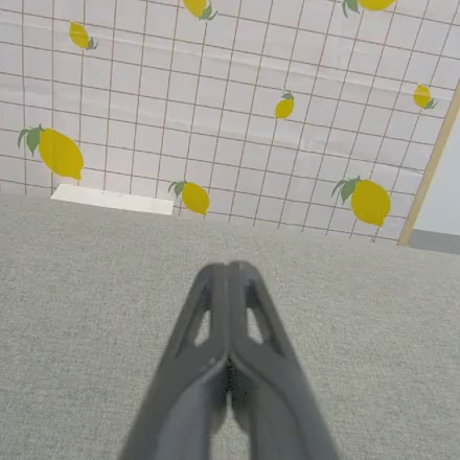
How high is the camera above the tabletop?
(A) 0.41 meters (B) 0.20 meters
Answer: B
